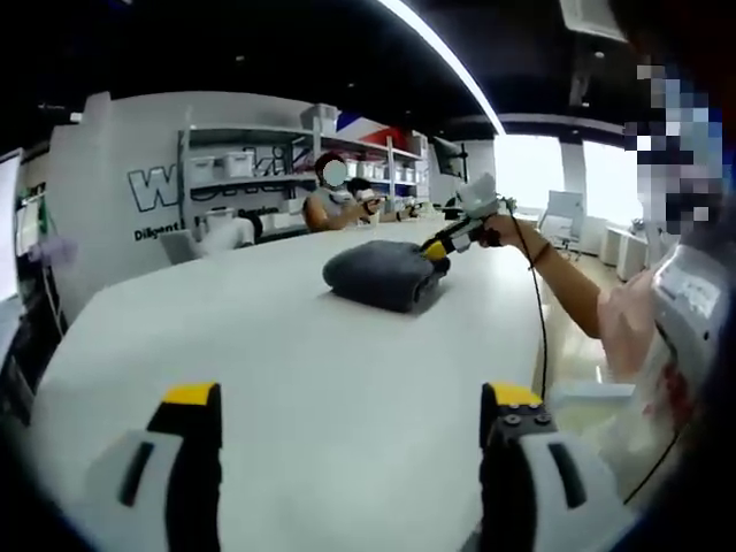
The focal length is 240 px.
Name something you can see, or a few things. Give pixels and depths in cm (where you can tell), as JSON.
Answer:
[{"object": "white table", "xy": [230, 334], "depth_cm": 31.5}, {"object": "ceiling light strip", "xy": [443, 55]}]

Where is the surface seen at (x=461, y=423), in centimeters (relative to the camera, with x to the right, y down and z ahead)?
(8.5, 12.3, 15.9)

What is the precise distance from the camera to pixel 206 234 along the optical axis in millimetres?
2008

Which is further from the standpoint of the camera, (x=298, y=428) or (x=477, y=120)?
(x=477, y=120)

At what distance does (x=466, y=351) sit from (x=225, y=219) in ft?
7.902

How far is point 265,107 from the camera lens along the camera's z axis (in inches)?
97.94

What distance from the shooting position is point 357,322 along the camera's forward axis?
0.345 metres

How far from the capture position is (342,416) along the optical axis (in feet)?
0.593

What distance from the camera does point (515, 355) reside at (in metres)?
0.229

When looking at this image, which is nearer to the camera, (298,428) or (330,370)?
(298,428)

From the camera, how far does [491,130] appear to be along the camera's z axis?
14.434ft

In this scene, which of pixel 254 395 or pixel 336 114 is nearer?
pixel 254 395

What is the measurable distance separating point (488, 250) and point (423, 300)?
507 mm

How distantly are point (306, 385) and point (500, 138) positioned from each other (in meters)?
6.453

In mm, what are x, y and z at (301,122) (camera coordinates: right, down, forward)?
(-783, -2069, 2738)

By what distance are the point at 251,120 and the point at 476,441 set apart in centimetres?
342.9

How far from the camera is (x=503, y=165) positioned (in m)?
4.608

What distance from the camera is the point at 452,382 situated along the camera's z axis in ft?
0.686
